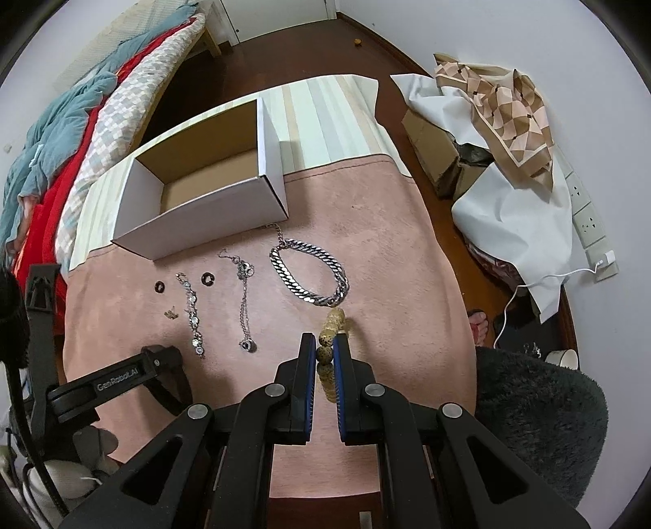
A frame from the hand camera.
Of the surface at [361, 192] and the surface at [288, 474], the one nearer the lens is the surface at [288, 474].
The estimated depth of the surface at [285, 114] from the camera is 28.9 cm.
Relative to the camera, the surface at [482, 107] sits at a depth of 49.4 cm.
